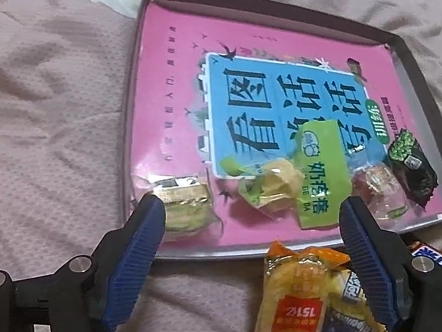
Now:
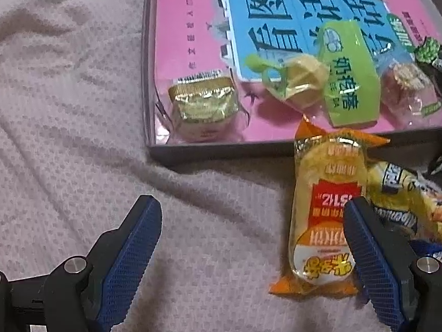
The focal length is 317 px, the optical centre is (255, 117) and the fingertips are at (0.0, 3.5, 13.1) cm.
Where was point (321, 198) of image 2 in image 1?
[286, 310]
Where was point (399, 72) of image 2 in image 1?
[371, 177]
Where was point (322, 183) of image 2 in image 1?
[288, 298]
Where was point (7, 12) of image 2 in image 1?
out of view
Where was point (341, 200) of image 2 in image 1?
[304, 312]
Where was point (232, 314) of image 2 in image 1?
out of view
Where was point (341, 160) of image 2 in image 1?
[307, 280]
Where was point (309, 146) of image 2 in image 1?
[278, 265]
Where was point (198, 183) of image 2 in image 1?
[171, 288]
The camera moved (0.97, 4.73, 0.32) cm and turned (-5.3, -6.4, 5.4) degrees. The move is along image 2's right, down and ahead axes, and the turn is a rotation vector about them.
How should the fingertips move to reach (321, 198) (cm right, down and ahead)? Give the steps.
In image 1: (286, 310)
Lens distortion: too large to triangulate
Depth ≈ 15.0 cm
Right of the camera ≈ 3.3 cm
Down from the camera ≈ 4.0 cm
Offset = (right, down, depth) − fingertips = (3.3, 4.0, 15.0) − (0.0, 3.5, 13.1) = (3.3, 0.5, 1.9) cm
Between the fingers? no
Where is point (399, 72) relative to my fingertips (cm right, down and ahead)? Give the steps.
In image 1: (371, 177)
Lens distortion: too large to triangulate
Depth ≈ 20.9 cm
Right of the camera ≈ 10.4 cm
Down from the camera ≈ -3.2 cm
Offset = (right, down, depth) − fingertips = (10.4, -3.2, 20.9) − (0.0, 3.5, 13.1) = (10.4, -6.7, 7.8) cm
Between the fingers? no
